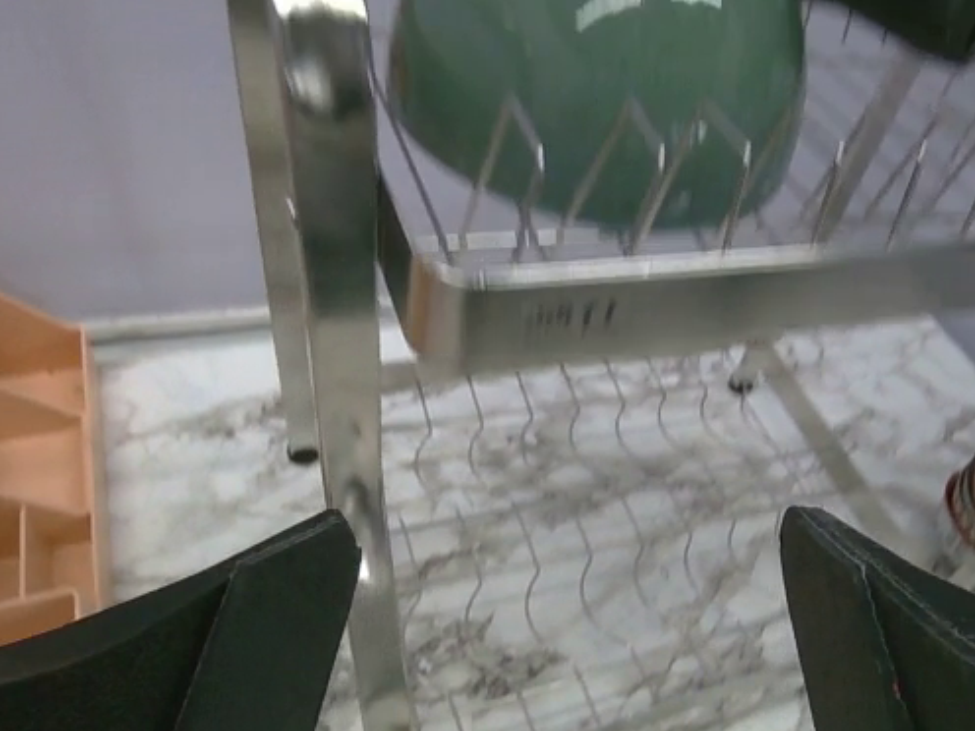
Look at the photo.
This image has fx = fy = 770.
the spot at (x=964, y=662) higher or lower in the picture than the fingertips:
lower
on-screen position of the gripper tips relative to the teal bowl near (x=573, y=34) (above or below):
below
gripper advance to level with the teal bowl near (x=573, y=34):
154 millimetres
